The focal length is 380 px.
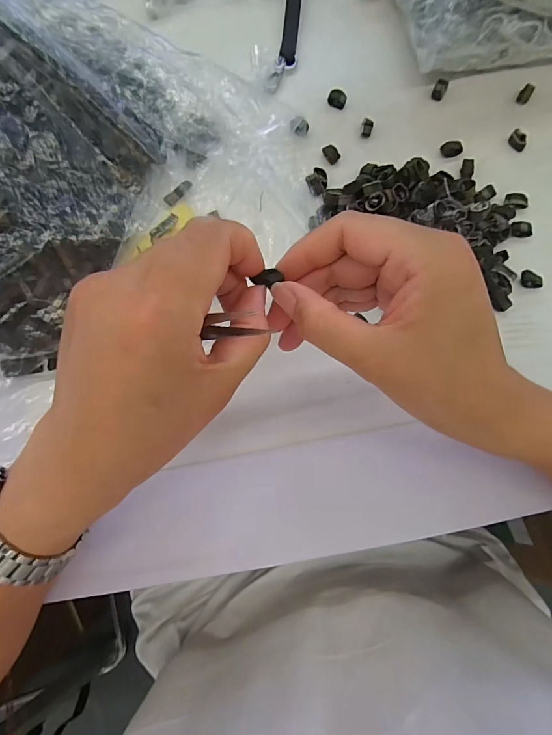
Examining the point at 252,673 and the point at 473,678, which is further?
the point at 252,673

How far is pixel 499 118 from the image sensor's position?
14.22 inches

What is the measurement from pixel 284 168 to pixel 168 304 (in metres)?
0.263

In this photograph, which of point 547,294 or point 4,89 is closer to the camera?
point 4,89

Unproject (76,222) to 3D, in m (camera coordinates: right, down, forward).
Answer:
(-0.147, -0.107, 0.281)

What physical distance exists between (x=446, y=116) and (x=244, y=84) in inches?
7.69

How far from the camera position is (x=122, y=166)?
30.5 cm

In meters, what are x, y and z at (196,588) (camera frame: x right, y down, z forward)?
(-0.087, 0.241, 0.414)

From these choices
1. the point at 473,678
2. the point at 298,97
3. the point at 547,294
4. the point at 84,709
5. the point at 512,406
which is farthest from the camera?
the point at 84,709

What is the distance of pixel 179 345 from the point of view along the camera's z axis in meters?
0.152

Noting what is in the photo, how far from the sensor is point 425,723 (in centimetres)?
21.4

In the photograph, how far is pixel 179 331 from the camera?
0.150m

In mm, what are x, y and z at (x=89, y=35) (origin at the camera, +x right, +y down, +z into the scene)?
(-138, -247, 283)

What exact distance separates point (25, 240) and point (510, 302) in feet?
1.204

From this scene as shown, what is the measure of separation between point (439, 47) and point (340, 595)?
19.19 inches

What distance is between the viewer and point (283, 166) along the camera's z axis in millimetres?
349

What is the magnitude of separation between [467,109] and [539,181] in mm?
98

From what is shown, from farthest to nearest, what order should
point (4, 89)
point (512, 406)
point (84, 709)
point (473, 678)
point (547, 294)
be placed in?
1. point (84, 709)
2. point (547, 294)
3. point (4, 89)
4. point (473, 678)
5. point (512, 406)

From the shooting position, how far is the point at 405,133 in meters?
0.360

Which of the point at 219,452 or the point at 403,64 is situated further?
the point at 403,64

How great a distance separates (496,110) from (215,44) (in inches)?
11.27

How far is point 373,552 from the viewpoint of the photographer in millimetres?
421

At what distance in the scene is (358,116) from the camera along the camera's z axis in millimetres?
365
